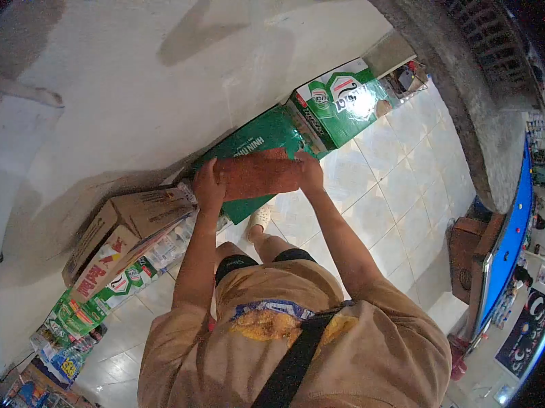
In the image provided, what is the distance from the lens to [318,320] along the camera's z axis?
0.941 ft

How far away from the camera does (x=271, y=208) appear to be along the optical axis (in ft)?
4.228

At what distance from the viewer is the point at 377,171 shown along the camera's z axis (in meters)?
1.420

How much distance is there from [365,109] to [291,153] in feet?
1.086

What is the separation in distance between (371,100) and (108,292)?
1.403m

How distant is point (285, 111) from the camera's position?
70.2 cm

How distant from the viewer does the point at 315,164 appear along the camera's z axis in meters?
0.537

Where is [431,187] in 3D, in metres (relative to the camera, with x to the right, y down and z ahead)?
(1.461, -0.154, 1.498)

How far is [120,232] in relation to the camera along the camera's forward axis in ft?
0.918

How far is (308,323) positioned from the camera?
278 mm

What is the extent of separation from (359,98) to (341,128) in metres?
0.155

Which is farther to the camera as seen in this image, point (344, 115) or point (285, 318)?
point (344, 115)

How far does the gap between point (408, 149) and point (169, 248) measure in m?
1.814

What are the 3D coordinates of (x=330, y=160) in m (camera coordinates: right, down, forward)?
(0.400, -0.297, 1.384)

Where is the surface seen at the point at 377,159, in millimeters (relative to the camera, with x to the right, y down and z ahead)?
(812, -339, 1429)

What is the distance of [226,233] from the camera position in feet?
4.202

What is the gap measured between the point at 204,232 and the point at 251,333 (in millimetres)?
269

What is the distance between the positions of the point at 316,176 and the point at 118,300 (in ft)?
3.320

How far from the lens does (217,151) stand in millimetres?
628
